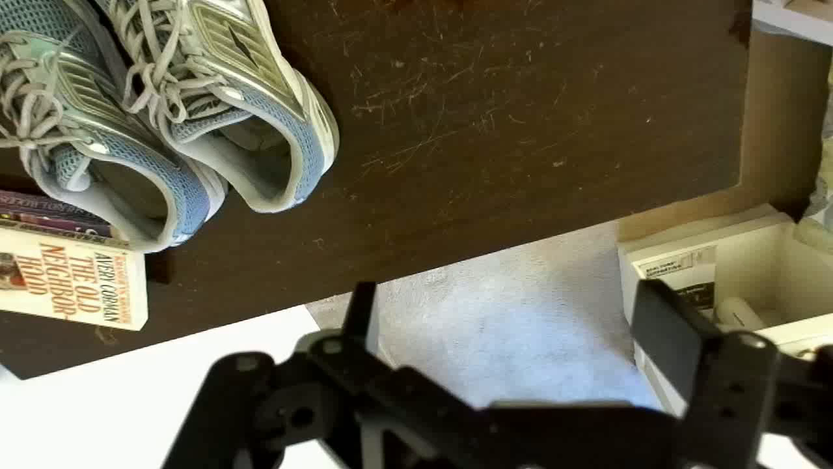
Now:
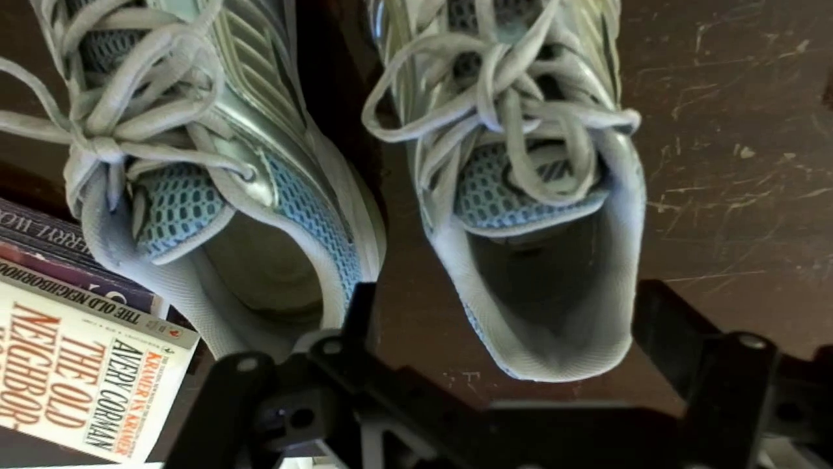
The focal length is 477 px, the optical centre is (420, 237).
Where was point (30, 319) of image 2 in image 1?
[50, 250]
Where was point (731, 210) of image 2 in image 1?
[411, 100]
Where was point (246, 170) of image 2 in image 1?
[87, 140]
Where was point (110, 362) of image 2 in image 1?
[98, 267]
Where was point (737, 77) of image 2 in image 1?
[366, 25]
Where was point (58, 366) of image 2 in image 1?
[74, 275]
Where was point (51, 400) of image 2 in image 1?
[77, 297]
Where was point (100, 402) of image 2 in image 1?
[103, 293]
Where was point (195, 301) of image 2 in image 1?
[113, 215]
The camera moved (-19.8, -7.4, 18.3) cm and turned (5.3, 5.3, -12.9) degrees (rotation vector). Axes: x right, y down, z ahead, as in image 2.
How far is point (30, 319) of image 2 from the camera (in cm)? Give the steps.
Match in image 1: (50, 250)
Lens distortion: small
Corrected for the turn = (50, 250) rotated by (-5.3, -5.3, 12.9) degrees = (-23, 202)
Parallax in y = 202 − 319 = -117 px
Pixels from centre = 202 − 237 = -35 px
Depth = (focal length × move down − pixels from centre × move ahead) ÷ parallax = (477 × (-7.4) − (-35) × 18.3) ÷ (-117) = (-3529.8 − (-640.5)) ÷ (-117) = -2889.3 ÷ (-117) = 24.7 cm
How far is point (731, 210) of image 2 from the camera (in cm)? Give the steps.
Match in image 1: (411, 100)
Lens distortion: small
Corrected for the turn = (411, 100) rotated by (-5.3, -5.3, 12.9) degrees = (393, 142)
Parallax in x = 393 − 731 = -338 px
Pixels from centre = 393 − 420 = -27 px
Depth = (focal length × move right − pixels from centre × move ahead) ÷ parallax = (477 × (-19.8) − (-27) × 18.3) ÷ (-338) = (-9444.6 − (-494.1)) ÷ (-338) = -8950.5 ÷ (-338) = 26.5 cm
